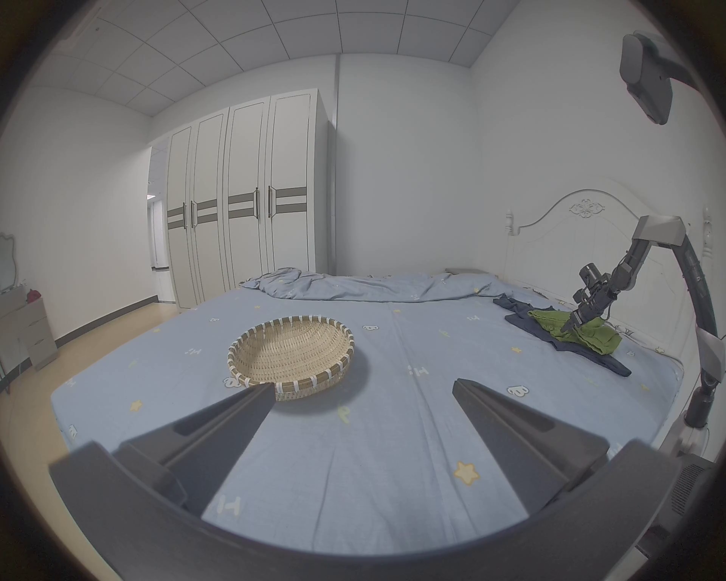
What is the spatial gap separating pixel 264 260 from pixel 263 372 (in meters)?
1.252

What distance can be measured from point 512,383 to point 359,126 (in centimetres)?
222.8

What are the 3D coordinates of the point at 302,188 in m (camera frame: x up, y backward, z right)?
(0.738, -1.279, -0.446)

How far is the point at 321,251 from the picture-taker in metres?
1.601

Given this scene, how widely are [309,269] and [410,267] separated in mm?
1002

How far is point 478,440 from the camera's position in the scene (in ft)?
0.752

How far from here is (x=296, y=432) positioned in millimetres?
255

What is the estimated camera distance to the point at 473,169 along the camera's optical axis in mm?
1662

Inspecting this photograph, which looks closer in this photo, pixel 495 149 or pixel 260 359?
pixel 260 359

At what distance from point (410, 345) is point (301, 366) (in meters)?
0.297

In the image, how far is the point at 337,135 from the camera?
1.602 metres

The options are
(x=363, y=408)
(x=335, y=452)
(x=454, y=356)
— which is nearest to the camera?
(x=335, y=452)

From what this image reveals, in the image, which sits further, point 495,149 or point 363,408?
point 495,149

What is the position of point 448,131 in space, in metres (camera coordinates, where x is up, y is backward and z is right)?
(1.622, -1.558, 0.861)

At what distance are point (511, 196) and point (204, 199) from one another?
253.0 cm

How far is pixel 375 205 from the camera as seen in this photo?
178.4 cm

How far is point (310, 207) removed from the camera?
131.7 centimetres

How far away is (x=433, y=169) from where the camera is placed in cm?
168.2

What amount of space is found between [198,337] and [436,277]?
115.1 cm

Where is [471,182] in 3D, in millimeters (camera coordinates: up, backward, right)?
(1104, -1701, 1099)

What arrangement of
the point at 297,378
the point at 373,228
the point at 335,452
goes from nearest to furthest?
the point at 335,452 → the point at 297,378 → the point at 373,228

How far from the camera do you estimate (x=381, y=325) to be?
0.652m

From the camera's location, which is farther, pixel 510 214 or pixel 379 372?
pixel 510 214
